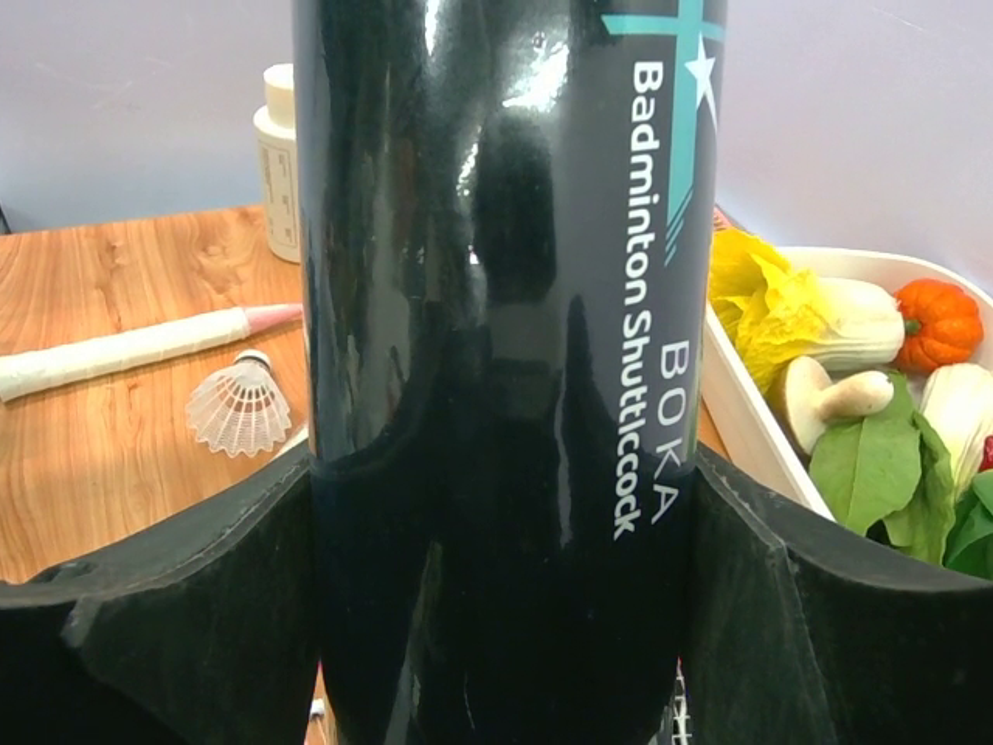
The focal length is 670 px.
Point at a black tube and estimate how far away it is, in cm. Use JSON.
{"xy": [506, 120], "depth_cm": 7.9}
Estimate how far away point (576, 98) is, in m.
0.079
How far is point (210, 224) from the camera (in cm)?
61.6
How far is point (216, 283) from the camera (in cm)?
55.7
